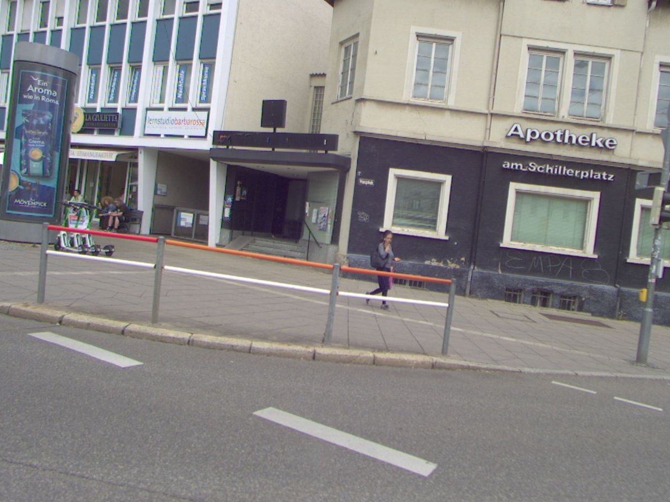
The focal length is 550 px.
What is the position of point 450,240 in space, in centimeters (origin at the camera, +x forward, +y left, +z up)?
(1573, -337, 29)

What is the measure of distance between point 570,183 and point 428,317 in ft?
23.7

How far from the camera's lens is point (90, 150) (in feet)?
67.2

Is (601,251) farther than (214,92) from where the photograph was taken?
No

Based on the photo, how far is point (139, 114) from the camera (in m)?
20.1

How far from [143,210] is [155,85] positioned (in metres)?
4.46

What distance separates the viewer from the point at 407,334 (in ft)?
27.2

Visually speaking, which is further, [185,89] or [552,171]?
[185,89]

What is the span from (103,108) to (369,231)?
12.4 m

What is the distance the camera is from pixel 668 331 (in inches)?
569

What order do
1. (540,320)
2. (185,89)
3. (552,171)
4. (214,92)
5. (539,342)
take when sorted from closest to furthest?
(539,342), (540,320), (552,171), (214,92), (185,89)

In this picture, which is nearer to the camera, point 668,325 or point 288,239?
point 668,325

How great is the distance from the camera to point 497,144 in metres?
15.2

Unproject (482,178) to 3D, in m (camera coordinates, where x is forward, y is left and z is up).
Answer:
(15.52, -4.27, 2.02)

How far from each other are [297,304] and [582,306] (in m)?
9.39

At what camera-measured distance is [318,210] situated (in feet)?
56.3

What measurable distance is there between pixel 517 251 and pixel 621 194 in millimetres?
3365

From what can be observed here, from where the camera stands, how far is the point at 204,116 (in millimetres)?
18612

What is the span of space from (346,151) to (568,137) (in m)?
6.42

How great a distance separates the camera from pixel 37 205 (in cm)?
1401

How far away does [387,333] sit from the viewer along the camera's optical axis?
8.25m

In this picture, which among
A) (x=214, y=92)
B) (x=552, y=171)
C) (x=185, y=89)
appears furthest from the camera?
(x=185, y=89)

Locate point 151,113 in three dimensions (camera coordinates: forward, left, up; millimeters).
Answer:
(19928, 6603, 4803)
